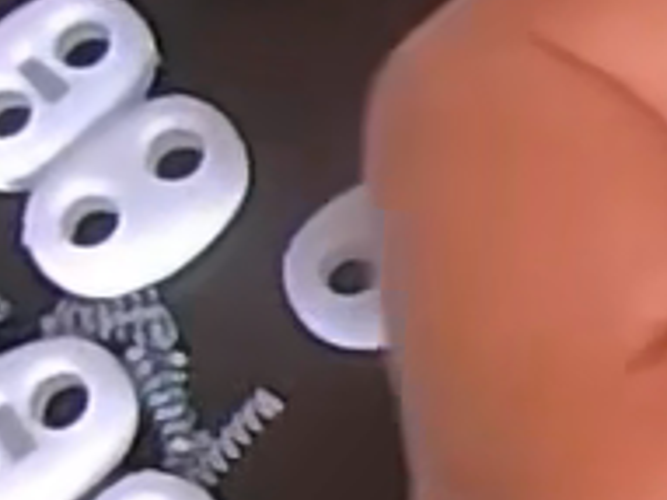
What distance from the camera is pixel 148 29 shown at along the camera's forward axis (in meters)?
0.215

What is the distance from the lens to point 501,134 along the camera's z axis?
131 mm

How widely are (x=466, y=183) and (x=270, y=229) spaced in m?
0.081

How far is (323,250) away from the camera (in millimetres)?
205

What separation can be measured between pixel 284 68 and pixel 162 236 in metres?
0.022

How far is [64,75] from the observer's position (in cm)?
21.2

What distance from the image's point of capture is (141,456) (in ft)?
0.662

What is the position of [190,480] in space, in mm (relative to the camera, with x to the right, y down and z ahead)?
(-13, 21, 199)

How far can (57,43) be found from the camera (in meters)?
0.214

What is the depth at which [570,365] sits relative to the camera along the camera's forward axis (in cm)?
12.2

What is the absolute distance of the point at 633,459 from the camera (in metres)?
0.119

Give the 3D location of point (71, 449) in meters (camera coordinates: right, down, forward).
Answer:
(-0.024, 0.019, 0.201)

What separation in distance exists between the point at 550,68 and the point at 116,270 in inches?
3.29

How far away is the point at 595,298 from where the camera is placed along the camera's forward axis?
0.410 ft

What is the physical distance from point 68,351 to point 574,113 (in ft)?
0.278

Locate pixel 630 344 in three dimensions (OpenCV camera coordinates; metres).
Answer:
(0.017, 0.006, 0.123)
